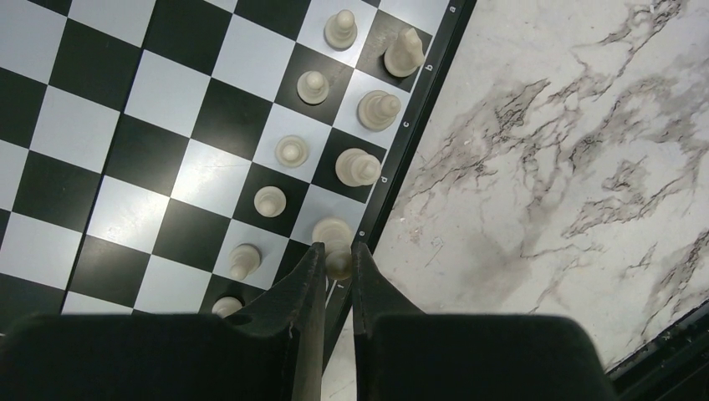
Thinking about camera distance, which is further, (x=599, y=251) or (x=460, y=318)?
(x=599, y=251)

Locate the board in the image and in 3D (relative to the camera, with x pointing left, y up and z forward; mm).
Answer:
[167,83], at (91, 58, 171)

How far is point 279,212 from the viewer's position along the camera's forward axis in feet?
0.610

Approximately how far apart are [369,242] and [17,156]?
0.571ft

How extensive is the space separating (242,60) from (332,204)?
8.4 cm

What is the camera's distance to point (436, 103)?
0.210 meters

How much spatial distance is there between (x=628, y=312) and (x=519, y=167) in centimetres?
14.1

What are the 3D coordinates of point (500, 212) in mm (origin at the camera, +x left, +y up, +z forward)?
(-90, -5, 228)

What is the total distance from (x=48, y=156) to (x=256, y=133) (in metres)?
0.097

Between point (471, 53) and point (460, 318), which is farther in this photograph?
point (471, 53)

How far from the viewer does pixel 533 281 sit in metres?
0.241

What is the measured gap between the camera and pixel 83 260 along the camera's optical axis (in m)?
0.180

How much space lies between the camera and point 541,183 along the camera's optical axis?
22.9 cm

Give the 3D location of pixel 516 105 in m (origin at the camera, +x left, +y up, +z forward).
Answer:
(-0.096, 0.060, 0.217)

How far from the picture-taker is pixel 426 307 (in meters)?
0.232

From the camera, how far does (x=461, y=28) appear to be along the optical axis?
189mm

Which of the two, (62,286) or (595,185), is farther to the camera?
(595,185)

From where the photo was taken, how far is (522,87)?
0.216m
